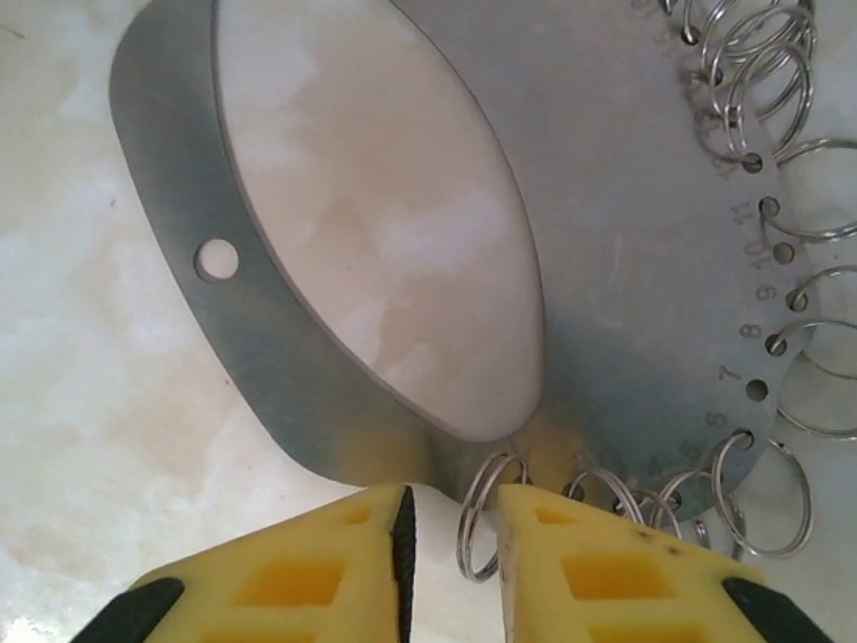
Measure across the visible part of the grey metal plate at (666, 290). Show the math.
True size ≈ 12.6 cm
Edges: (142, 200), (758, 200)
Size in the image = 758 - 142 = 616 px
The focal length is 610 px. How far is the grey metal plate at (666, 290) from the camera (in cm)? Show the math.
Depth = focal length × true size / size in the image = 610 × 12.6 / 616 = 12.5 cm
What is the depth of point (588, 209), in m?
0.124
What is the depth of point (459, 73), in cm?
12.7
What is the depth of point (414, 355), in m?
0.122
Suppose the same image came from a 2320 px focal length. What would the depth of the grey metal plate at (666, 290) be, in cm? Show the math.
Depth = focal length × true size / size in the image = 2320 × 12.6 / 616 = 47.5 cm
